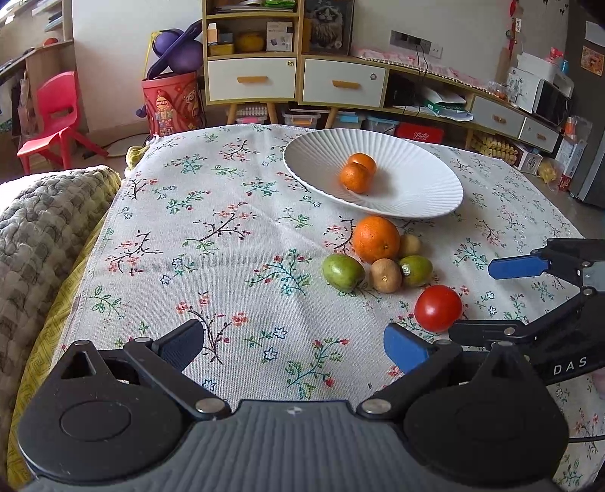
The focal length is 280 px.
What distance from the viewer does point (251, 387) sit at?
0.514ft

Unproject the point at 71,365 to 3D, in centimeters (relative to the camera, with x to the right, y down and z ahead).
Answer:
(-7.4, 3.5, 6.7)

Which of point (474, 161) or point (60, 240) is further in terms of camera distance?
point (474, 161)

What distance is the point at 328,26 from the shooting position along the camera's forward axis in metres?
0.992

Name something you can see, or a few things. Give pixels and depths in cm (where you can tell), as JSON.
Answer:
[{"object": "grey knitted blanket", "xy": [50, 235]}, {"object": "red chair", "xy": [57, 114]}, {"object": "tomato", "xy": [439, 309], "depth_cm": 17.8}, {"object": "wooden cabinet", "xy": [299, 80], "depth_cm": 99.2}, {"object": "red bin", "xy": [172, 105], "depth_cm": 97.6}]

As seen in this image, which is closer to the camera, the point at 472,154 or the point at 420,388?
the point at 420,388

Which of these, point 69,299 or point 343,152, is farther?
point 343,152

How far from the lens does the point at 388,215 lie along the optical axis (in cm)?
22.4

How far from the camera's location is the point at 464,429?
0.148 ft

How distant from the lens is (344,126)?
3.978 feet

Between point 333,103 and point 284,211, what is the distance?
103.7 centimetres

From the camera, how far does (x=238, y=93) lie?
3.288 feet

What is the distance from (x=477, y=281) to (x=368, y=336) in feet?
0.449

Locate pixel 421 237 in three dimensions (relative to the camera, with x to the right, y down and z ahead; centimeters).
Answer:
(13.0, -2.2, 26.8)

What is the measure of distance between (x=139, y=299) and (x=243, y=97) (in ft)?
3.568

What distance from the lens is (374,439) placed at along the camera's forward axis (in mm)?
49

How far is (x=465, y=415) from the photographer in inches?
1.94

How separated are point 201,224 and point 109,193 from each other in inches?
7.83
